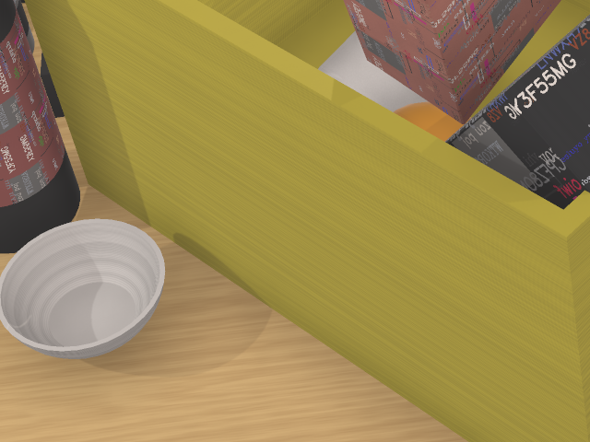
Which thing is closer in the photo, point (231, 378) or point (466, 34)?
point (466, 34)

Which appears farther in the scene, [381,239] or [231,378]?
[231,378]

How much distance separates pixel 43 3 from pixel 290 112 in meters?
0.207

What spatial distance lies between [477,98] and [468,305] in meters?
0.120

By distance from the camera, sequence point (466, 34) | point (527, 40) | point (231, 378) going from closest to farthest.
point (466, 34) → point (527, 40) → point (231, 378)

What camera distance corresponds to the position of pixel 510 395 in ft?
3.359

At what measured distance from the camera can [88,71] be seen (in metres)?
1.162

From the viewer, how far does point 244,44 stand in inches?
39.52

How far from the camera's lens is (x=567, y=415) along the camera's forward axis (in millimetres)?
992

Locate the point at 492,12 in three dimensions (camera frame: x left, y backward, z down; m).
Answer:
(-0.094, -0.997, -0.100)

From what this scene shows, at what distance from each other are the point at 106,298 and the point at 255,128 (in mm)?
200

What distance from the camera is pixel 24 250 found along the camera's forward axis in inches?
47.17

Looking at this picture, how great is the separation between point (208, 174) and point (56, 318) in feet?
0.459

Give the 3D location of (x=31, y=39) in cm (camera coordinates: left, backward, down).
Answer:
(17.2, -136.4, -11.9)

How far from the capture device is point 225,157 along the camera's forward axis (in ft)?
3.600

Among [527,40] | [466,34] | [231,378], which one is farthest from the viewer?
[231,378]

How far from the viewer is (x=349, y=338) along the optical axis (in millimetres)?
1126

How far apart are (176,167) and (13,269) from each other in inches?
4.64

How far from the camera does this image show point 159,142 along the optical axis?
114.9 cm

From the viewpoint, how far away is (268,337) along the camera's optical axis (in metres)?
1.167

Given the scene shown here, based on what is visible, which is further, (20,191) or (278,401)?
(20,191)

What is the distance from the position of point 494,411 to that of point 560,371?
0.287ft

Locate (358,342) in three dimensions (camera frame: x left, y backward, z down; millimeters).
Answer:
(-34, -1121, 65)
